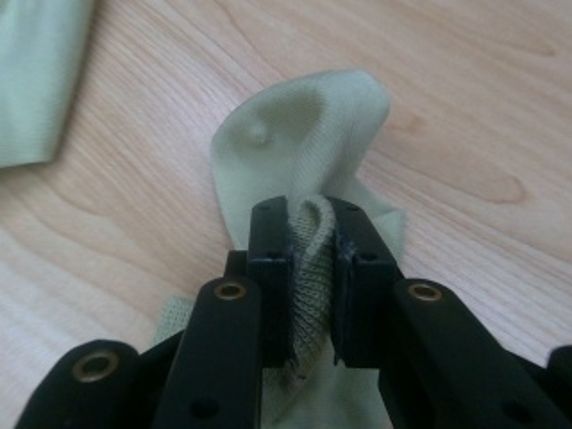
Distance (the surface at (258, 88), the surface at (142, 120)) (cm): 4
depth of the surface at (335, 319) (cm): 8
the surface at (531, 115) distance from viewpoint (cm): 15
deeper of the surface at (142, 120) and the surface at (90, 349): surface at (142, 120)
